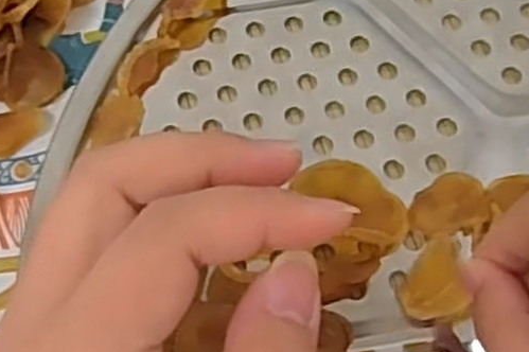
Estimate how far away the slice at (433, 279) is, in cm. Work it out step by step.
Endpoints: (434, 238), (433, 324)
Actual span: about 3.0 cm
Span in pixels = sqrt((434 - 433)^2 + (324 - 238)^2) = 86 px
Focal length: about 830 px
Depth = focal length * actual span / span in pixels = 830 * 3.0 / 86 = 29.0 cm
